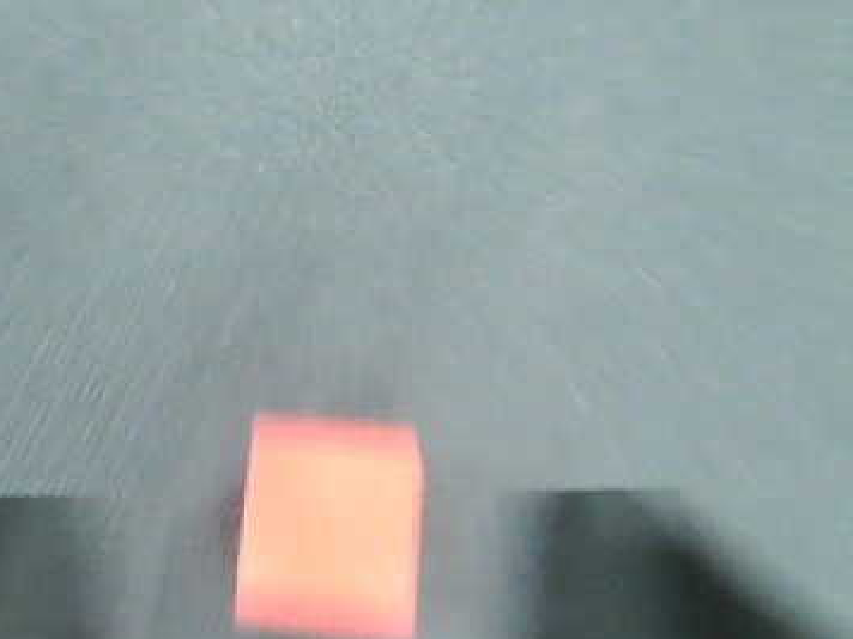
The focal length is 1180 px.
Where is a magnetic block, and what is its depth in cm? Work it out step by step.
Location: (336, 484)
Edges: (243, 521), (417, 535)
Size in pixels = √((417 - 243)² + (535 - 521)²) = 175 px
Physical size ≈ 3.6 cm
Distance from the camera = focal length · physical size / size in pixels = 1180 · 3.6 / 175 = 24.3 cm
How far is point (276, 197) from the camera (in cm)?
30.4
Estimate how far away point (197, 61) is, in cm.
31.9
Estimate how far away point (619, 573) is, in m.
0.104
